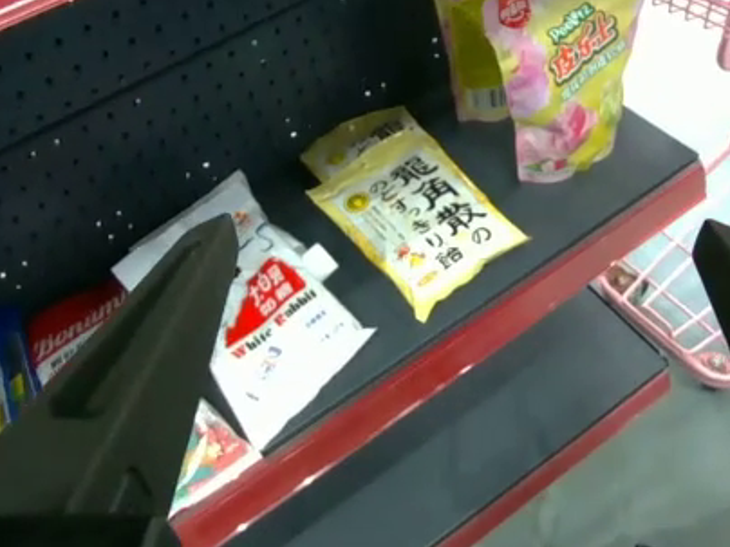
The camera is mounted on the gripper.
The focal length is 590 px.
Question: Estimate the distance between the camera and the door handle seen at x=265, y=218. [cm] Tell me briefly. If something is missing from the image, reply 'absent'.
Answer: absent

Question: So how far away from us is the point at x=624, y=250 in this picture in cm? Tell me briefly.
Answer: Estimated at 58.5 cm.

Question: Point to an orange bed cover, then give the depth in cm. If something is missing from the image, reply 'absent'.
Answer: absent

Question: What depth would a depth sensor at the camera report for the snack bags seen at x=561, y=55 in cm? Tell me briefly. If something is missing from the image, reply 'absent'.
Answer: It's roughly 51.0 cm from the lens.

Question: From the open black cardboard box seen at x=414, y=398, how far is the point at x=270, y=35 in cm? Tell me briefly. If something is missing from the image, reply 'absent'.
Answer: absent

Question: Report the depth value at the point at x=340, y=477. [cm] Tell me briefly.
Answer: 87.8 cm, roughly.

